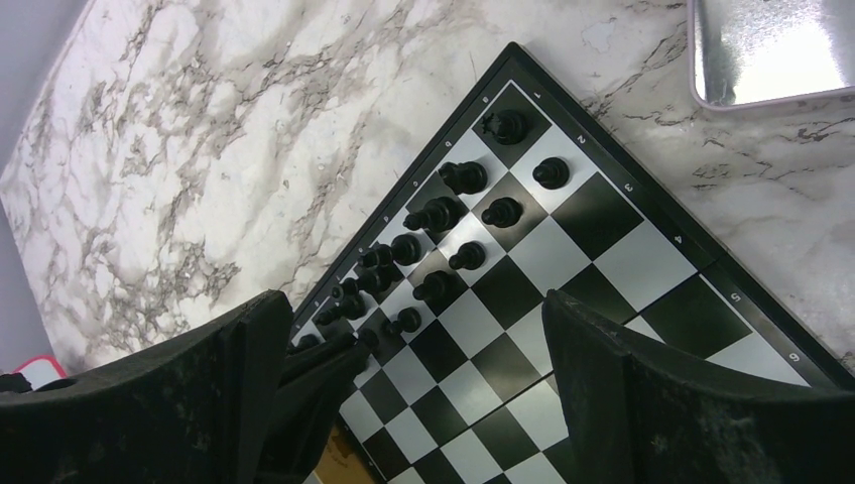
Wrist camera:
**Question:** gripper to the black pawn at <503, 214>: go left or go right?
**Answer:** right

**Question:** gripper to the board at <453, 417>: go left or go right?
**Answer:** right

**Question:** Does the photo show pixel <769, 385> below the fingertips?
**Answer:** yes

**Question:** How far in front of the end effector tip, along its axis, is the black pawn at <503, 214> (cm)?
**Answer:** 7.7 centimetres

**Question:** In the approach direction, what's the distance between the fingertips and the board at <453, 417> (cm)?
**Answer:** 1.2 centimetres

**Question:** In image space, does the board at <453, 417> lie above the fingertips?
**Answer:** no

